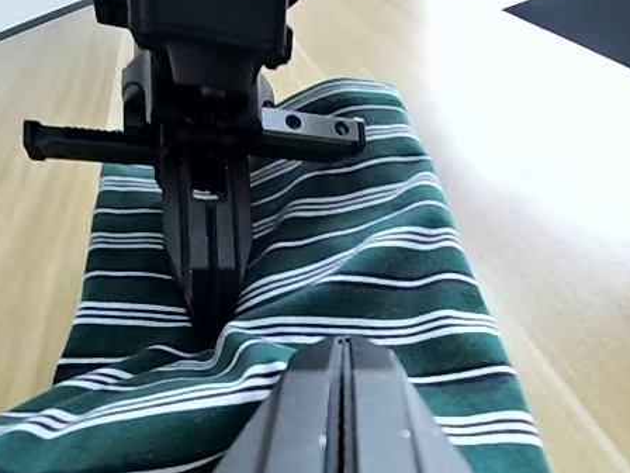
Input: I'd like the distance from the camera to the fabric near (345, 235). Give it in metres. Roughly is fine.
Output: roughly 0.18 m
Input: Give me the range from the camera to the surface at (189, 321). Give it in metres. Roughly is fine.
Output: roughly 0.17 m
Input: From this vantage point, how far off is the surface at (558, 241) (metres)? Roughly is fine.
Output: roughly 0.16 m
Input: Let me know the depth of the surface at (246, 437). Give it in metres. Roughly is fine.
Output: roughly 0.06 m
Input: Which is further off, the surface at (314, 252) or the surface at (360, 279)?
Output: the surface at (314, 252)
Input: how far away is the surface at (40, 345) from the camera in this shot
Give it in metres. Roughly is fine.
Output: roughly 0.18 m
